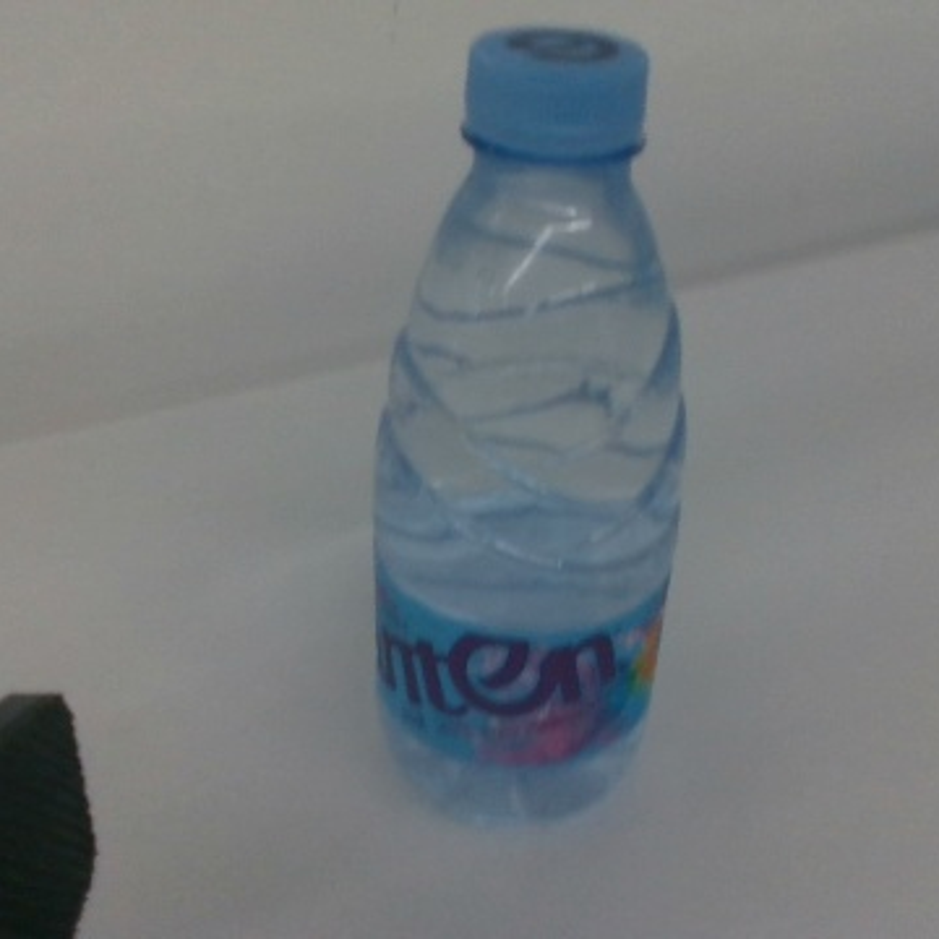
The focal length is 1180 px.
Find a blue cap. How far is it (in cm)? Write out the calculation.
Location: (556, 76)
Opposite edges: (465, 88), (644, 102)
Apparent span = √((644 - 465)² + (102 - 88)²) = 180 px
True span ≈ 3.0 cm
Distance from the camera = focal length · true span / apparent span = 1180 · 3.0 / 180 = 19.7 cm
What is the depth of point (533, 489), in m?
0.223
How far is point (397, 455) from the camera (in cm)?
22.9
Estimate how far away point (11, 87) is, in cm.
37.5
